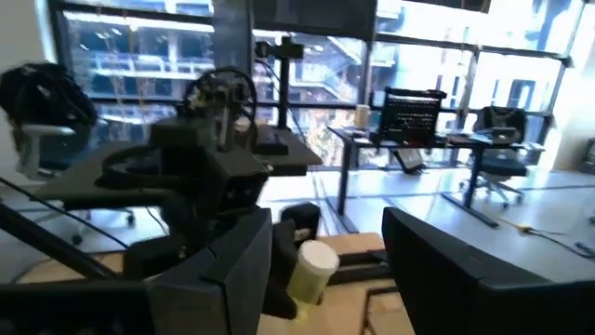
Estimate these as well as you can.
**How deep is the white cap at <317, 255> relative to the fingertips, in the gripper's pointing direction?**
4in.

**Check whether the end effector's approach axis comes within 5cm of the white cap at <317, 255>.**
No.

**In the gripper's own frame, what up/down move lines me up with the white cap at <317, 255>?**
Down by 3in.

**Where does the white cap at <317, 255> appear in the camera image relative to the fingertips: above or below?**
Below.

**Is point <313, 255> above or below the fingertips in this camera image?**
Below.

